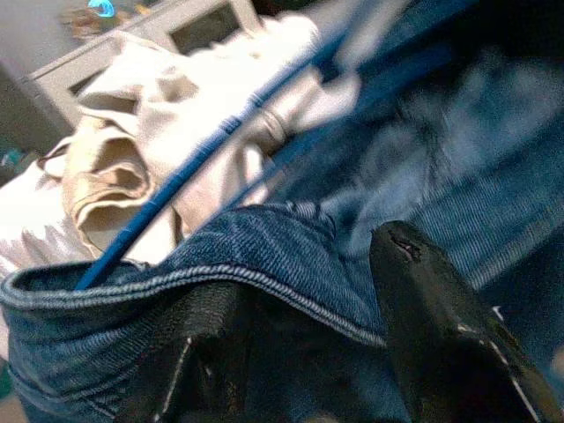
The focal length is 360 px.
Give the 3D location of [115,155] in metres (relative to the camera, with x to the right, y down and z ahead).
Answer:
(-0.143, -0.049, 0.299)

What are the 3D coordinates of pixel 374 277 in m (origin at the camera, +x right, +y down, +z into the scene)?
(0.024, 0.017, 0.095)

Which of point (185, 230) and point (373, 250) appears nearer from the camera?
point (373, 250)

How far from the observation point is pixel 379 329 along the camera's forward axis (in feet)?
0.301

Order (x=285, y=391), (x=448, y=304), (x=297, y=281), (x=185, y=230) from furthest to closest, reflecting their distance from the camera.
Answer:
1. (x=185, y=230)
2. (x=285, y=391)
3. (x=297, y=281)
4. (x=448, y=304)

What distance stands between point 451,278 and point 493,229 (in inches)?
1.42

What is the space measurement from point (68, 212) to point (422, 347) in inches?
12.10

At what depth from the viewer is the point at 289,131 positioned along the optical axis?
29.5 cm

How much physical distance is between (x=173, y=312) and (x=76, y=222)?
25.9cm

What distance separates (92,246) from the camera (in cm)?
29.2

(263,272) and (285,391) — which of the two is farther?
(285,391)

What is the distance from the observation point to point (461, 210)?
9.8 cm

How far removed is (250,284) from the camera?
0.076m

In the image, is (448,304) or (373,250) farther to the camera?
(373,250)

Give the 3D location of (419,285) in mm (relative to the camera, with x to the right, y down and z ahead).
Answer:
(26, 14, 68)

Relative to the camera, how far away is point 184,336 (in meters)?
0.061

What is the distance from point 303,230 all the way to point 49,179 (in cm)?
50.0

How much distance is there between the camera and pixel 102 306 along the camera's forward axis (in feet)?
0.257

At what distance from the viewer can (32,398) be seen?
0.100 m

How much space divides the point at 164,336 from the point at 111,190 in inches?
10.59

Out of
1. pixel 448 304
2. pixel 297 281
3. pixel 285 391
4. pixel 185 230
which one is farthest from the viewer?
pixel 185 230

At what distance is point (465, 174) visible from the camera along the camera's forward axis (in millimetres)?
99

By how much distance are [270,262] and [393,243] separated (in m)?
0.029
